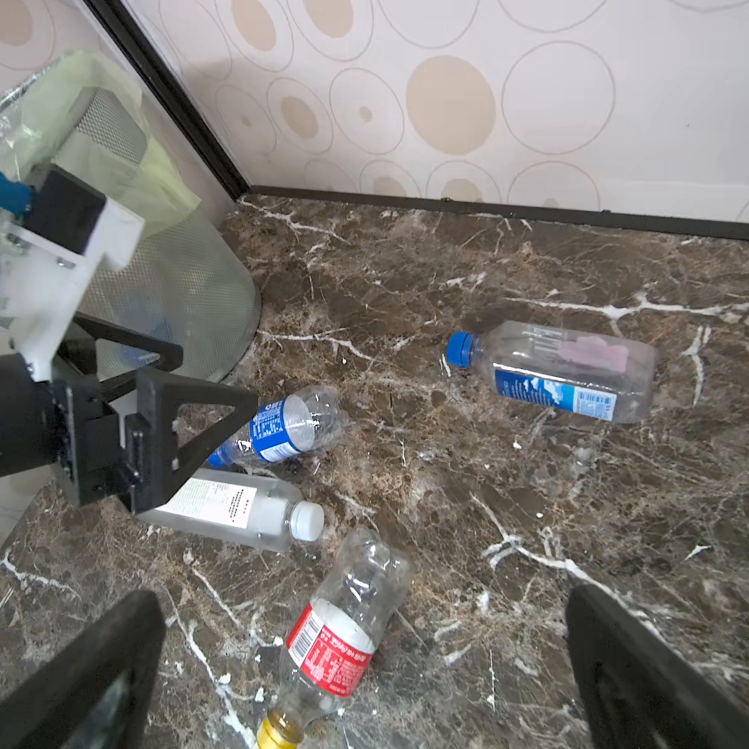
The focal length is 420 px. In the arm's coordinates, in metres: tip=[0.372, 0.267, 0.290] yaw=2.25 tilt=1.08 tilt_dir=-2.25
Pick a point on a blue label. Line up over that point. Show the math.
Blue label: pixel (528, 388)
Spot straight below the gripper: (499, 639)
Error right in the picture ≈ 0.059 m
Error up in the picture ≈ 0.165 m
Picture right, in the arm's axes = (cos(yaw), sin(yaw)) = (cos(2.25), sin(2.25)) = (-0.628, 0.778)
Picture up, in the arm's axes = (-sin(yaw), cos(yaw)) = (-0.778, -0.628)
Move = error right · picture right + error up · picture up = 0.059 · (-0.628, 0.778) + 0.165 · (-0.778, -0.628) = (-0.165, -0.058) m
Goal = tip + move = (0.372, 0.267) + (-0.165, -0.058) = (0.207, 0.209) m
Length of the move = √((-0.165)² + (-0.058)²) = 0.175 m
Lined up before moving (within 0.02 m)? 0.175 ≥ 0.02, so no
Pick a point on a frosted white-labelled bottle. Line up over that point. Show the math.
Frosted white-labelled bottle: pixel (237, 508)
Spot straight below the gripper: (499, 639)
Error right in the picture ≈ -0.205 m
Error up in the picture ≈ 0.098 m
Picture right, in the arm's axes = (cos(yaw), sin(yaw)) = (cos(2.25), sin(2.25)) = (-0.628, 0.778)
Picture up, in the arm's axes = (-sin(yaw), cos(yaw)) = (-0.778, -0.628)
Move = error right · picture right + error up · picture up = -0.205 · (-0.628, 0.778) + 0.098 · (-0.778, -0.628) = (0.052, -0.221) m
Goal = tip + move = (0.372, 0.267) + (0.052, -0.221) = (0.424, 0.046) m
Length of the move = √(0.052² + (-0.221)²) = 0.227 m
Lined up before moving (within 0.02 m)? 0.227 ≥ 0.02, so no
